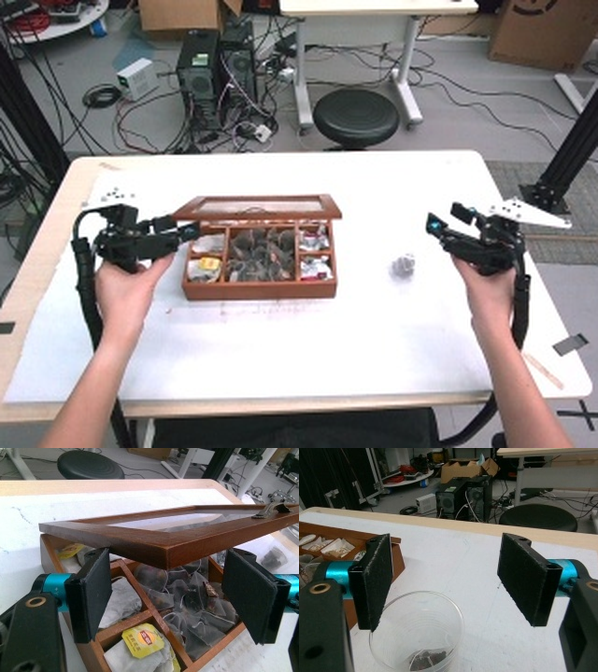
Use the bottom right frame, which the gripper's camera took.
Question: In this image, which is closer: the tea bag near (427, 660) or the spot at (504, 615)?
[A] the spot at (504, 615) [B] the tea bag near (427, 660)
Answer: B

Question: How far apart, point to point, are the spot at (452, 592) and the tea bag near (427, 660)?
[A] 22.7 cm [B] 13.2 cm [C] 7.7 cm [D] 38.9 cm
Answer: B

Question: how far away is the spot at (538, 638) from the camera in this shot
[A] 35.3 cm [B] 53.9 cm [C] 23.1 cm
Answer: C

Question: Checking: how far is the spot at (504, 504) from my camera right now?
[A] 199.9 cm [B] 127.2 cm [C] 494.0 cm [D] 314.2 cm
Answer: A

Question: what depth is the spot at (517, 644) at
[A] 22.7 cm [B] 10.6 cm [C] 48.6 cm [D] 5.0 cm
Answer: A

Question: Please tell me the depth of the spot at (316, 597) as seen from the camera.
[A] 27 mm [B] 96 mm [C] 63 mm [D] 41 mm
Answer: C

